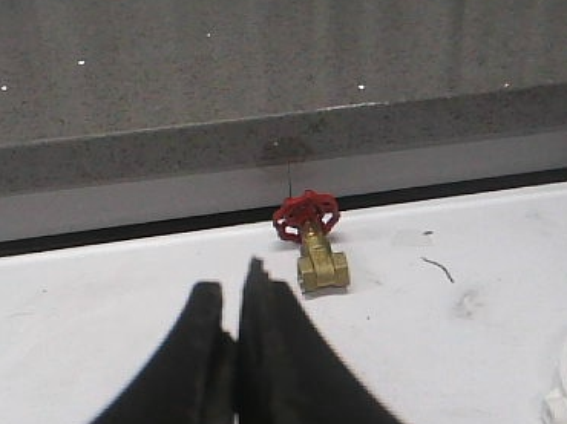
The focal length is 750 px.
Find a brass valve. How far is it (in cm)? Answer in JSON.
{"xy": [307, 216], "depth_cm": 56.4}
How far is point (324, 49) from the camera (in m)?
0.680
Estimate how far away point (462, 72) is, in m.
0.615
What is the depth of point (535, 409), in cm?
43.1
